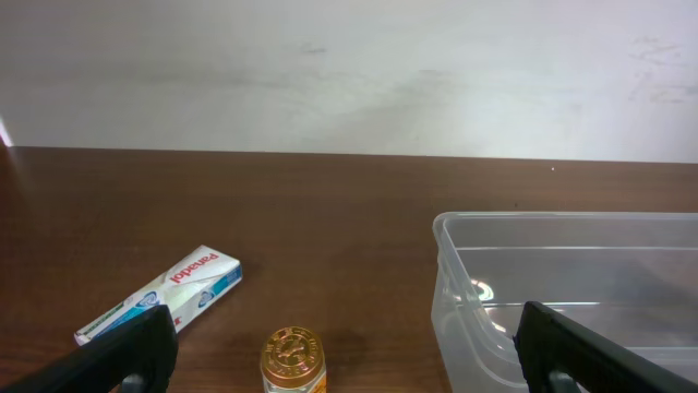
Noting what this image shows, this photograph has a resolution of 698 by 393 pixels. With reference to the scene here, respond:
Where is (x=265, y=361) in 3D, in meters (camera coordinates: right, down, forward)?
(-0.053, 0.103, 0.220)

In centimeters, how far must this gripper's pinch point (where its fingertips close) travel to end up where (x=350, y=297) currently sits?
24.9

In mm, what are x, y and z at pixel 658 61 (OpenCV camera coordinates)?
(513, -226, 585)

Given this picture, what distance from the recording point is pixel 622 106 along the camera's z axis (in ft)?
2.033

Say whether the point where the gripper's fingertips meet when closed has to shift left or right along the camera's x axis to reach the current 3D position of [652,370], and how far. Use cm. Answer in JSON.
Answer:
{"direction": "right", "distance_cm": 5.3}

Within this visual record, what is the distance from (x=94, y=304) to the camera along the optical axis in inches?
12.42

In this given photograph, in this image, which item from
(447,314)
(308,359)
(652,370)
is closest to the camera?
(652,370)

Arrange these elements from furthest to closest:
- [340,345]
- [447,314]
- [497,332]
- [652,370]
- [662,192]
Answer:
[662,192] > [340,345] > [447,314] > [497,332] > [652,370]

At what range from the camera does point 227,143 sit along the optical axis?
634mm

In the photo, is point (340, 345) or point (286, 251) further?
point (286, 251)

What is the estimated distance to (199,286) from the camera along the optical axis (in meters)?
0.304

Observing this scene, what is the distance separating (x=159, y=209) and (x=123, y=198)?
0.066 metres

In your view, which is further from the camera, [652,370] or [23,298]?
[23,298]

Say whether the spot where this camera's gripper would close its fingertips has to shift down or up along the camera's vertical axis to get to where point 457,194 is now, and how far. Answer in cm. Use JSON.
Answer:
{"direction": "up", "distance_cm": 3.8}

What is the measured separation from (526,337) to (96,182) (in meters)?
0.598

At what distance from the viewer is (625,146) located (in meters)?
0.656

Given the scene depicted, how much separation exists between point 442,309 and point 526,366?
0.193 meters

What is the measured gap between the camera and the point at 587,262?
1.021 feet

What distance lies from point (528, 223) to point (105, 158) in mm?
637

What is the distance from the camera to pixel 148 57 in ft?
1.842

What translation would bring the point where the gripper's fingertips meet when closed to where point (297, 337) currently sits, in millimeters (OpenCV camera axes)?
(-34, 59, 137)

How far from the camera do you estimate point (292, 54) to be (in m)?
0.566

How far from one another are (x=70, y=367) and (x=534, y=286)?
13.54 inches

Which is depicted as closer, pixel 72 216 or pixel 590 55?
pixel 72 216

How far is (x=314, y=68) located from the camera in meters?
0.577

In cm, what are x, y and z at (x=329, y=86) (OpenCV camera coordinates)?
(-3.5, -18.5, 59.2)

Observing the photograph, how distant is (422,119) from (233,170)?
33.2 cm
